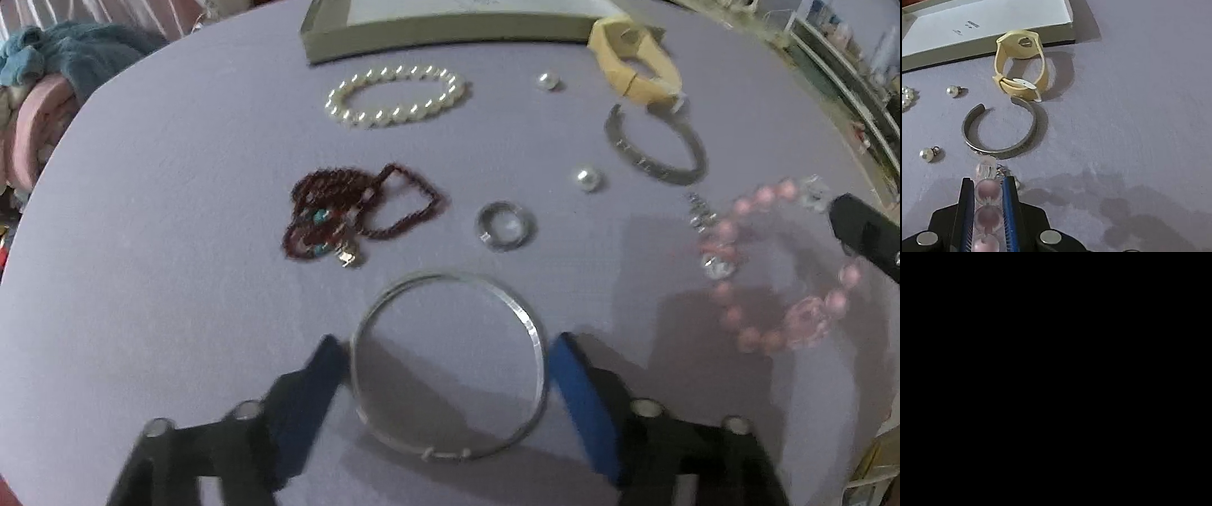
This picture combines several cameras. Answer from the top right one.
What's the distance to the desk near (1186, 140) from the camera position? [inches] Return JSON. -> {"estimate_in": 8}
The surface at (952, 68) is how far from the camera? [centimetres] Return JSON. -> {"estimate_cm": 30}
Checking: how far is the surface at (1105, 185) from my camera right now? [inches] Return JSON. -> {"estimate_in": 8}
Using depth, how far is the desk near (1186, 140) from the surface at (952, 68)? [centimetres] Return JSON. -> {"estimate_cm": 27}
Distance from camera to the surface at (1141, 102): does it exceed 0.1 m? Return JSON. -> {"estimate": true}
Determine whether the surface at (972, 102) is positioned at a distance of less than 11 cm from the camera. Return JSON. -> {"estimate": false}
